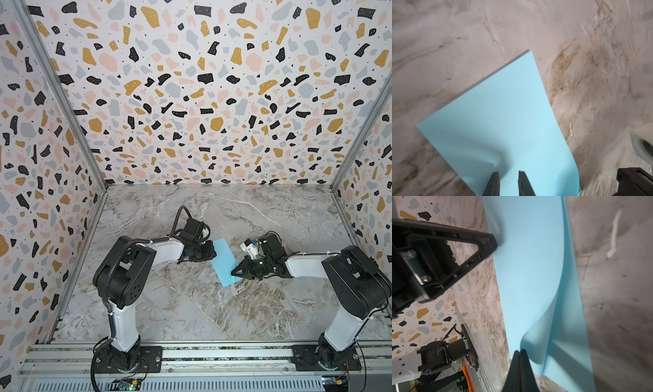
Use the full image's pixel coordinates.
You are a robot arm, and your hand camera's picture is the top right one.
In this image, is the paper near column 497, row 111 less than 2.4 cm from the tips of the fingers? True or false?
False.
